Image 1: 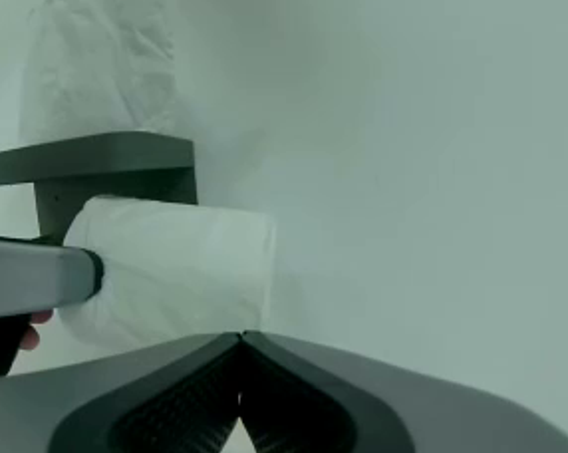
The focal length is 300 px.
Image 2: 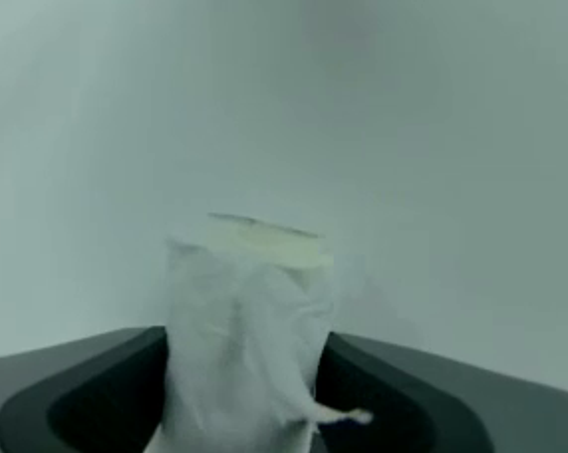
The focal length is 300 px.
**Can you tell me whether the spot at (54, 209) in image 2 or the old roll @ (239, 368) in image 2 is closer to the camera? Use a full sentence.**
Of the spot at (54, 209) in image 2 and the old roll @ (239, 368) in image 2, the shallower in depth is the old roll @ (239, 368) in image 2.

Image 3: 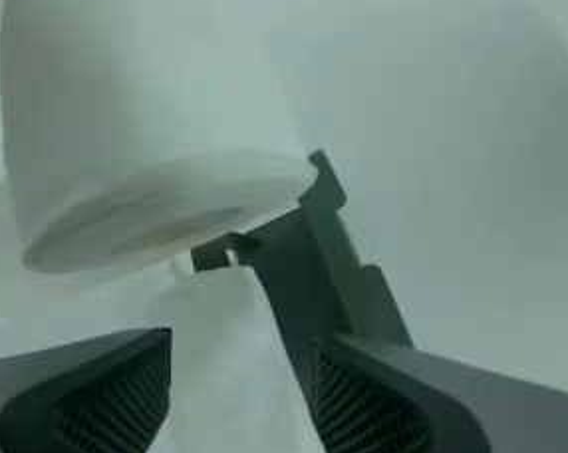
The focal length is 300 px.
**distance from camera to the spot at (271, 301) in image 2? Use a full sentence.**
The camera sees the spot at (271, 301) in image 2 at a depth of 7.8 cm.

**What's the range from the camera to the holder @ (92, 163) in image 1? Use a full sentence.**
From where the picture was taken, the holder @ (92, 163) in image 1 is about 12.8 cm away.

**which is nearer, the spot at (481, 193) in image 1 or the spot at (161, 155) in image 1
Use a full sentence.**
Between the spot at (481, 193) in image 1 and the spot at (161, 155) in image 1, the one more in the foreground is the spot at (161, 155) in image 1.

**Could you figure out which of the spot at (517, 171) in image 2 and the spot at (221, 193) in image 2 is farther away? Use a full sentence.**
Looking at the spot at (517, 171) in image 2 and the spot at (221, 193) in image 2, the one further back is the spot at (221, 193) in image 2.

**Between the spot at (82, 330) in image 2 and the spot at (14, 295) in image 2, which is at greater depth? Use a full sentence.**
Between the spot at (82, 330) in image 2 and the spot at (14, 295) in image 2, the one lying at greater depth is the spot at (14, 295) in image 2.

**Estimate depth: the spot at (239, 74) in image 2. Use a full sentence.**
The spot at (239, 74) in image 2 has a depth from the camera of 14.2 cm.

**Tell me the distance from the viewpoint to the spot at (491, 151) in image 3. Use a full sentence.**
The distance between the lens and the spot at (491, 151) in image 3 is 18.7 cm.

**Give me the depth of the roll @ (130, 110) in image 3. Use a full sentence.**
The z-distance from the camera to the roll @ (130, 110) in image 3 is 6.1 cm.

